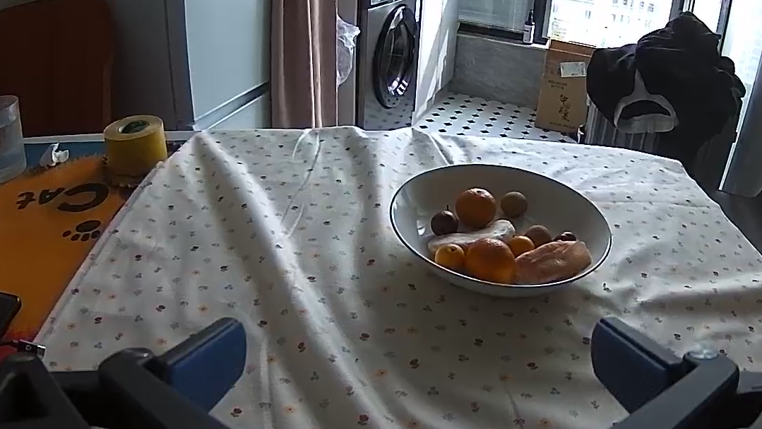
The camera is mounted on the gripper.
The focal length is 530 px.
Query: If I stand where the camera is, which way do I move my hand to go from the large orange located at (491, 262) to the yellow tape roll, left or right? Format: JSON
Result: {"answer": "left"}
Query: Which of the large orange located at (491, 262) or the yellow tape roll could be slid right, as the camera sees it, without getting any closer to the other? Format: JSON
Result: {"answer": "the large orange"}
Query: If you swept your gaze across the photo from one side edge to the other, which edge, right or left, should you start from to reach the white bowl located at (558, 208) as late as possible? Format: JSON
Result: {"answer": "left"}
